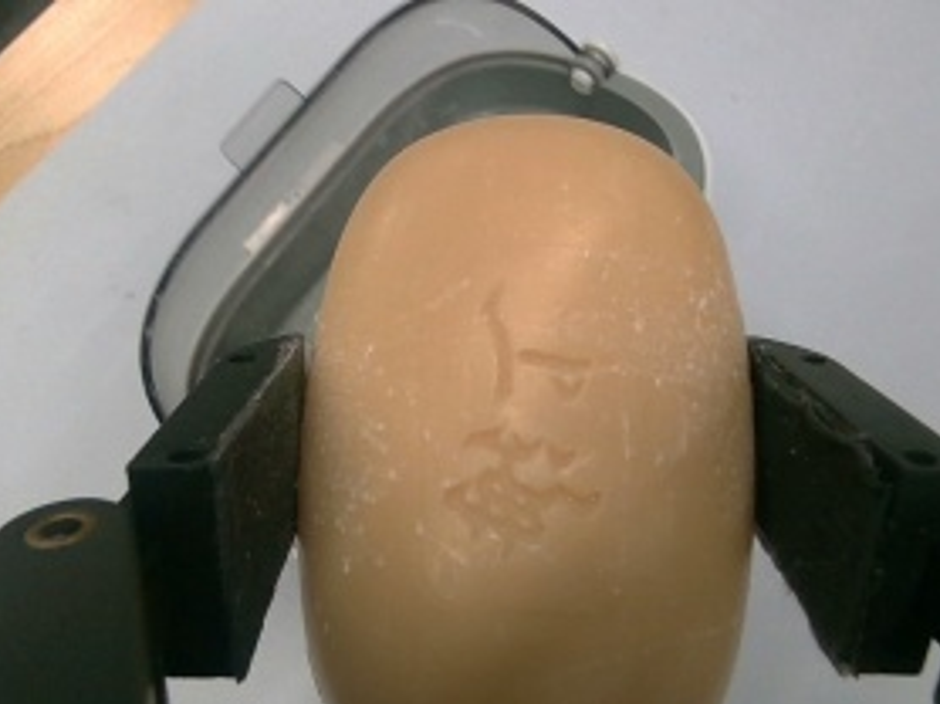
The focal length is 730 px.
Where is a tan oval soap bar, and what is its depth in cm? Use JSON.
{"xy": [525, 475], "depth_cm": 7.5}
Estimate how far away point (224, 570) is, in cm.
7.1
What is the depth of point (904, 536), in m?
0.070
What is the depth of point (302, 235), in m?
0.173
